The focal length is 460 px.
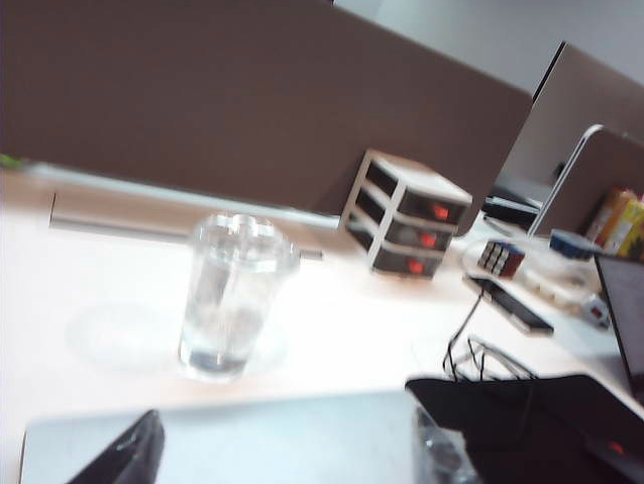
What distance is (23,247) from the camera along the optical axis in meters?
0.49

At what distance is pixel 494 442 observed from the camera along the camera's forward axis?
0.45m

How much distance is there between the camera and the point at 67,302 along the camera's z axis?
1.423 ft

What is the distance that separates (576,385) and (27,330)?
2.120 ft

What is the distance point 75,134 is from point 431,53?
1.804 ft

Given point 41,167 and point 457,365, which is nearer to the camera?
point 457,365

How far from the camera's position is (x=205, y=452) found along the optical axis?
1.048 ft

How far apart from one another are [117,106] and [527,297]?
0.77m

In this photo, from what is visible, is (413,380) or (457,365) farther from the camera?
(457,365)

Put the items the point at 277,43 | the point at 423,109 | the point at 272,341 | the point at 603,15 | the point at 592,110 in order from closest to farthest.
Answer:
the point at 272,341
the point at 277,43
the point at 423,109
the point at 592,110
the point at 603,15

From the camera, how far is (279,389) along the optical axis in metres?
0.43

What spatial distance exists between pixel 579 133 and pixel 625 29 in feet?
2.33

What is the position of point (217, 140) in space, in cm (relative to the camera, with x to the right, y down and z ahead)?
(-15.7, -15.2, 69.2)

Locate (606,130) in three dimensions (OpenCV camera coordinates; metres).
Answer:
(0.622, -0.243, 0.997)

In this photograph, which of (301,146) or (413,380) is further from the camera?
(301,146)

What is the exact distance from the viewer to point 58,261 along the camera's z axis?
0.48 metres

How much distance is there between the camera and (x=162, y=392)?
37.7 cm

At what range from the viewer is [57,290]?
1.456 feet

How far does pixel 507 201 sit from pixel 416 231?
0.94 metres

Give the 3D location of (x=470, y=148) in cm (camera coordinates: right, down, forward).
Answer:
(28.6, -18.1, 87.8)

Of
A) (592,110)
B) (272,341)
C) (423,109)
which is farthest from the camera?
(592,110)

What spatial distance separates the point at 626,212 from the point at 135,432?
3.835 feet

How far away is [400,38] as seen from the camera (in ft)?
2.36
